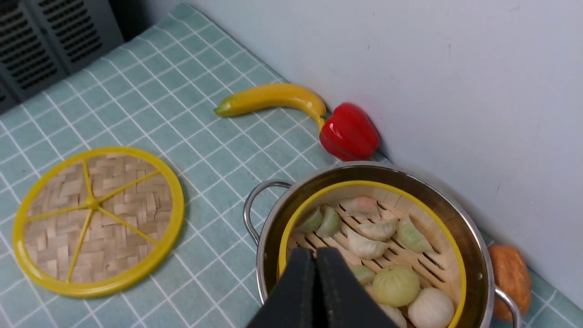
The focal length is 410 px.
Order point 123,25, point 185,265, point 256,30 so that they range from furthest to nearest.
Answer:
point 123,25 → point 256,30 → point 185,265

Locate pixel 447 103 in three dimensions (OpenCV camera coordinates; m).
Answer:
(0.178, -0.082, 0.499)

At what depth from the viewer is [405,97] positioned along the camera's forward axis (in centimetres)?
54.6

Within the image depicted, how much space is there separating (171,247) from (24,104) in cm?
37.2

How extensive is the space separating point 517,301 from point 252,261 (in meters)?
0.321

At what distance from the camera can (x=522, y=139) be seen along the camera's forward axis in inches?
17.85

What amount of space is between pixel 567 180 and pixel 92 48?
3.084 ft

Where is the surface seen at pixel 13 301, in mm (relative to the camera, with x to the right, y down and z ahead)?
(-357, 162, 513)

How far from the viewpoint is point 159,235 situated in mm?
542

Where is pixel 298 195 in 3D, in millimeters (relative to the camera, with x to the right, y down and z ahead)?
(-3, 31, 521)

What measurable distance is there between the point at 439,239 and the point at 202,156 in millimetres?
359

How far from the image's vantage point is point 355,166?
0.535m

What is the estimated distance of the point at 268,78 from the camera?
28.30 inches

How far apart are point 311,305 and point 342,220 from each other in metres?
0.463

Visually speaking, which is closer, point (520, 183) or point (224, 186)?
point (520, 183)

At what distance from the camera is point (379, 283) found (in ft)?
1.540

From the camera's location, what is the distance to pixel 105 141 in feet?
2.097

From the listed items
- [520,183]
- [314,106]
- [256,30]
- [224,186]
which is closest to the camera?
[520,183]

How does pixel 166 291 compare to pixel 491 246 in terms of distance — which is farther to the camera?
pixel 491 246

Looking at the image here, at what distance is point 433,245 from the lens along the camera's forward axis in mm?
509

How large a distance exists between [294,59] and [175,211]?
309mm

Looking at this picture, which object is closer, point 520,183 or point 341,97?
point 520,183

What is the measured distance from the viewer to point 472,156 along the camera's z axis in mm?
524
